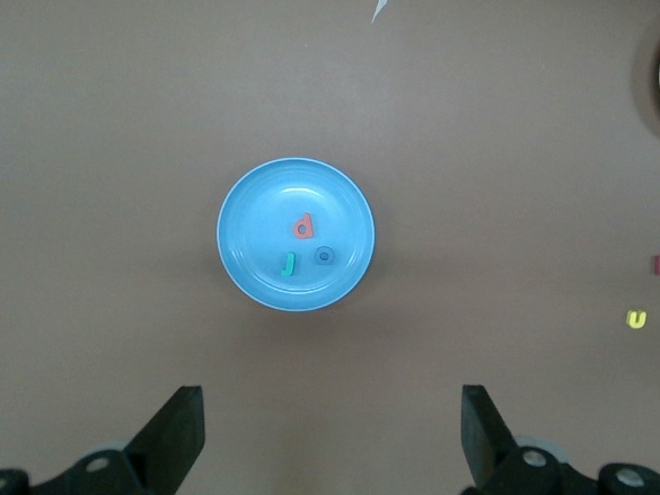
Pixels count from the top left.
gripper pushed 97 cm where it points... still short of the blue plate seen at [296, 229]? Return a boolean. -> False
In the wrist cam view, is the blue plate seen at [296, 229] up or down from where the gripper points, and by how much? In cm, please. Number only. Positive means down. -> -2.6
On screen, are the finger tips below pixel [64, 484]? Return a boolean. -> False
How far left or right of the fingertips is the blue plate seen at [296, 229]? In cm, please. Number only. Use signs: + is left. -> +7.5
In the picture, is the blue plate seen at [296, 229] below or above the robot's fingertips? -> Above
